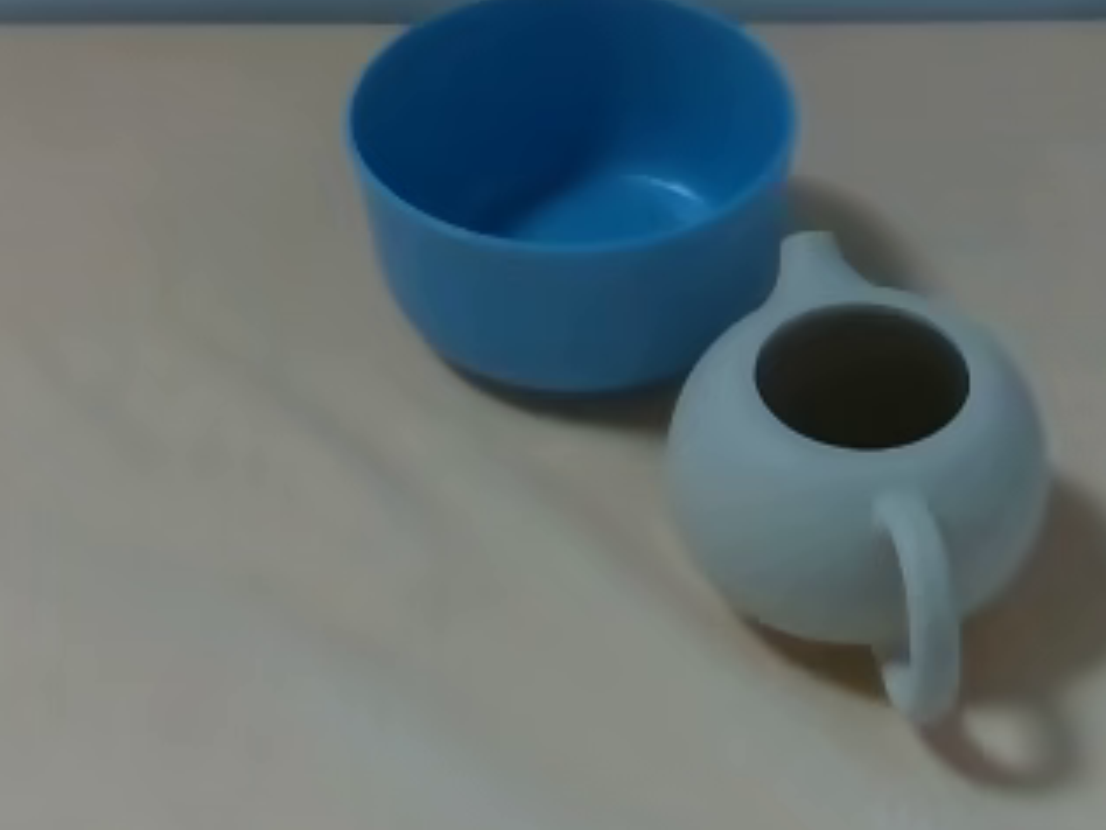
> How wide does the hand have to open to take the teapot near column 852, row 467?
8.6 centimetres
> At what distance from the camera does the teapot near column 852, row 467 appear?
45.7 centimetres
